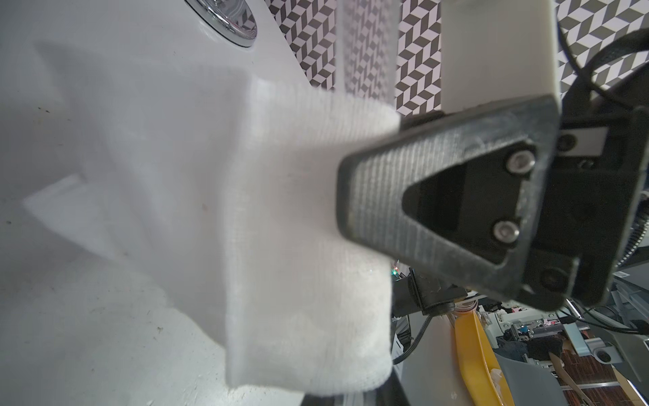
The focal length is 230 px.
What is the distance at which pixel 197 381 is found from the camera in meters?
0.172

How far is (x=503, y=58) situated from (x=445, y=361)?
0.656 metres

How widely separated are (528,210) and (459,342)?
0.725 m

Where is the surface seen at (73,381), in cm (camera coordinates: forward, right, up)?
(12.8, -15.3, -8.7)

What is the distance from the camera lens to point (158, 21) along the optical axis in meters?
0.274

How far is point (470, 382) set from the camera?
1.850 feet

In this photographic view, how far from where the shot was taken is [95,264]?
152 mm

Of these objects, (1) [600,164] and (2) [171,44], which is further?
(2) [171,44]

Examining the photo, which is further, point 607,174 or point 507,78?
point 507,78

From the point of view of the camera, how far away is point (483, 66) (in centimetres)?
10.0

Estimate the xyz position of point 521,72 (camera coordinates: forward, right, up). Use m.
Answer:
(0.093, 0.073, 0.055)

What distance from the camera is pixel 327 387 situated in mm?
66

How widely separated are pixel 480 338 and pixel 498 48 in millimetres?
784

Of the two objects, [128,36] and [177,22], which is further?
[177,22]

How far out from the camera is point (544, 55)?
0.283 ft

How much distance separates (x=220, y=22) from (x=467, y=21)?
40.0 centimetres

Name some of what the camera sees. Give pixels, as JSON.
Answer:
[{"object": "white wipe", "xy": [298, 246]}]

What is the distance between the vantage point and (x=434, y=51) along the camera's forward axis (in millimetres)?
530
